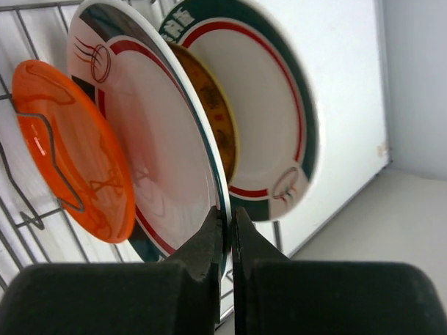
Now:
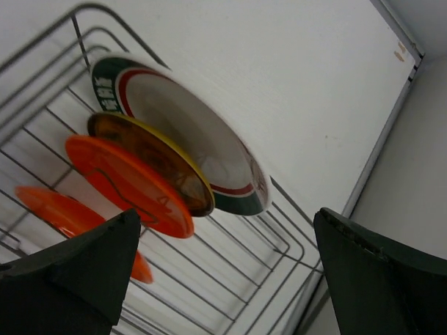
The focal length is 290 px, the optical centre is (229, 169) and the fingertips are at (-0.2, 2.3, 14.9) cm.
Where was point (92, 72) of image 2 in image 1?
[181, 1]
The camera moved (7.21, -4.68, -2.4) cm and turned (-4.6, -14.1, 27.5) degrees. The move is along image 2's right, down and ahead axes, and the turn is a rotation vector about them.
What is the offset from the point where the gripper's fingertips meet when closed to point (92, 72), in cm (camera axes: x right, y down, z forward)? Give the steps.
Match in image 1: (181, 1)
Lens distortion: small
With the camera's turn undone = (181, 1) rotated by (4.6, 14.1, -27.5) degrees = (172, 3)
Disparity in x = 172 - 92 = 80 px
Pixels from centre = 172 - 229 = -57 px
Depth = (focal length * move right - pixels from centre * move ahead) / disparity = (290 * 7.21 - (-57) * (-2.4)) / 80 = (2090.9 - 136.8) / 80 = 1954.1 / 80 = 24.4 cm
Right of the camera ≈ -11.7 cm
Down from the camera ≈ -8.2 cm
Offset = (right, down, depth) - fingertips = (-11.7, -8.2, 24.4) - (-0.2, 2.3, 14.9) = (-11.5, -10.5, 9.5) cm
If I closed now, would that point be between the fingertips? no
